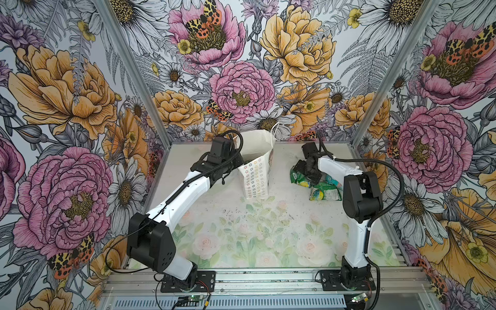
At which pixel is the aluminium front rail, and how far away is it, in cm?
(237, 289), 74.7 cm
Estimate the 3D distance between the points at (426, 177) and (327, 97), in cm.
56.4
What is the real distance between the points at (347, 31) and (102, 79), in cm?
98.0
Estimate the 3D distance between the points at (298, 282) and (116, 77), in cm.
110.4
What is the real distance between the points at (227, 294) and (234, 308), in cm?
5.0
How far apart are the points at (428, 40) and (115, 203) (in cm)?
139.4
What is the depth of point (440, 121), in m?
0.707
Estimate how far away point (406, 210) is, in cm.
86.9
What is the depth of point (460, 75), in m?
0.640
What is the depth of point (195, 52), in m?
0.868
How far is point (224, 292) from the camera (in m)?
0.737
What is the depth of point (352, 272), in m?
0.650
